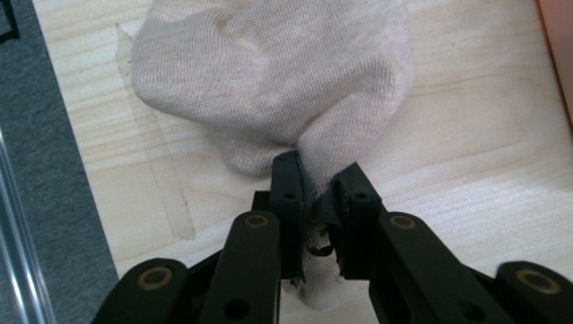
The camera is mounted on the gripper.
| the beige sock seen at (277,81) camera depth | 9 cm. |
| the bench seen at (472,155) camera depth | 12 cm. |
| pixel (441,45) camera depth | 11 cm. |
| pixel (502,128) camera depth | 12 cm. |
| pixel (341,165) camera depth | 9 cm. |
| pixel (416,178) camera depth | 12 cm. |
